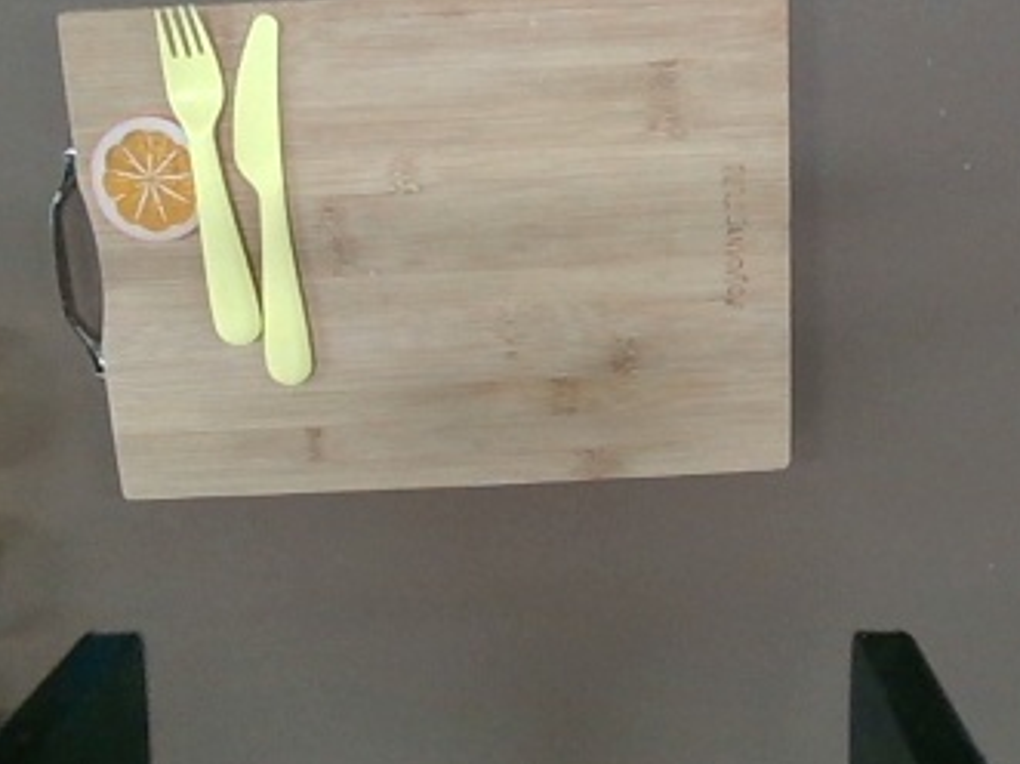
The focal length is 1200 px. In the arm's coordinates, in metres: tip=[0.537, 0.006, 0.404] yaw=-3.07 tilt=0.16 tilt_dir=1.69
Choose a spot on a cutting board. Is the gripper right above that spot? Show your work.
Cutting board: at (537, 177)
Spot straight below the gripper: (546, 133)
Offset right in the image ≈ -0.004 m
Offset up in the image ≈ -0.020 m
Image right, in the arm's axes = (cos(yaw), sin(yaw)) = (cos(-3.07), sin(-3.07)) = (-0.997, -0.072)
Image up, in the arm's axes = (-sin(yaw), cos(yaw)) = (0.072, -0.997)
Move = offset right × image right + offset up × image up = -0.004 × (-0.997, -0.072) + (-0.020) × (0.072, -0.997) = (0.003, 0.020) m
Target = tip + move = (0.537, 0.006) + (0.003, 0.020) = (0.540, 0.026) m
Distance to move = √(0.003² + 0.020²) = 0.02022 m
Lined up (within 0.02 m)? 0.02022 ≥ 0.02, so no
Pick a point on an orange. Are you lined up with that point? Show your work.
Orange: at (140, 170)
Spot straight below the gripper: (546, 133)
Offset right in the image ≈ -0.185 m
Offset up in the image ≈ -0.012 m
Image right, in the arm's axes = (cos(yaw), sin(yaw)) = (cos(-3.07), sin(-3.07)) = (-0.997, -0.072)
Image up, in the arm's axes = (-sin(yaw), cos(yaw)) = (0.072, -0.997)
Move = offset right × image right + offset up × image up = -0.185 × (-0.997, -0.072) + (-0.012) × (0.072, -0.997) = (0.184, 0.025) m
Target = tip + move = (0.537, 0.006) + (0.184, 0.025) = (0.721, 0.031) m
Distance to move = √(0.184² + 0.025²) = 0.186 m
Lined up (within 0.02 m)? 0.186 ≥ 0.02, so no
